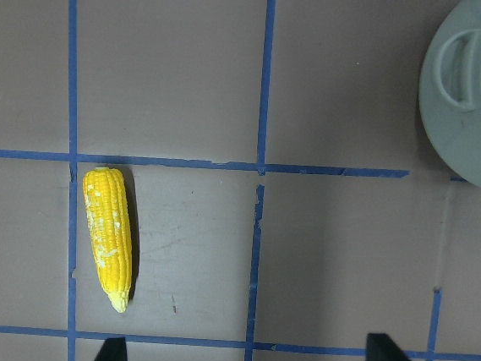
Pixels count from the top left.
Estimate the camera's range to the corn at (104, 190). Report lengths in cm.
46.1cm
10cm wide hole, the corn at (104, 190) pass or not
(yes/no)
yes
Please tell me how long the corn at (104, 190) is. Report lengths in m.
0.181m
